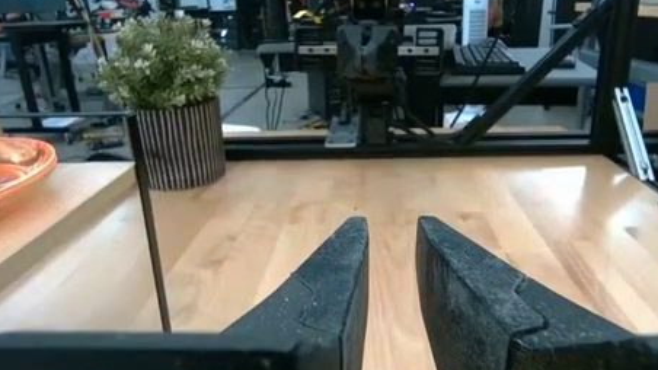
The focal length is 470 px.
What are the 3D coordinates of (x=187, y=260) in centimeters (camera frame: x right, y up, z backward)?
(-14.6, -7.7, -49.8)

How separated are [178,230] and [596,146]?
64.2 cm

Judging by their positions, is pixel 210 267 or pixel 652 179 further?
pixel 652 179

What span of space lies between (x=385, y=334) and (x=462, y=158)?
45.1 centimetres

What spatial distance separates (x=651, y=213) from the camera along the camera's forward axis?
539 mm

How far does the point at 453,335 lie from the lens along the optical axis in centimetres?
8.0

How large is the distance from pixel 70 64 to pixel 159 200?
4532mm

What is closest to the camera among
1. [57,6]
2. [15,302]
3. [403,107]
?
[15,302]

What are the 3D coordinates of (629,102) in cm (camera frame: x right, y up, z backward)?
(45.8, 12.5, -68.8)

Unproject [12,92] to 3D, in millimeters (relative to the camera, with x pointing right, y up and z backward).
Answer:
(-3153, 926, -4771)

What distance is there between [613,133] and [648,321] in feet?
1.44

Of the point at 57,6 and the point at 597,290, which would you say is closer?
the point at 597,290

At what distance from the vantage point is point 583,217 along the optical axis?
21.10 inches

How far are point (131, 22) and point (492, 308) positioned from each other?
0.67 m

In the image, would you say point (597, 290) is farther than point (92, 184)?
Yes

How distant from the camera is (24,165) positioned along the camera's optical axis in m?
0.29

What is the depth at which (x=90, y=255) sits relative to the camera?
51.9 cm

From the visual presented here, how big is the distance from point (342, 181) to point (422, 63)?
20.0 centimetres

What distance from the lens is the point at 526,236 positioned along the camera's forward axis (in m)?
0.50

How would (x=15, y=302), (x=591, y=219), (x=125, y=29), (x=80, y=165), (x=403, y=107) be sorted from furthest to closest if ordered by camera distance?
(x=403, y=107) > (x=125, y=29) > (x=591, y=219) > (x=15, y=302) > (x=80, y=165)

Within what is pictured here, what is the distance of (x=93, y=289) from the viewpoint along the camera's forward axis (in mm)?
457

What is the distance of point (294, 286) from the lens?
74 mm

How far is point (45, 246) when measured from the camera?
23.6cm
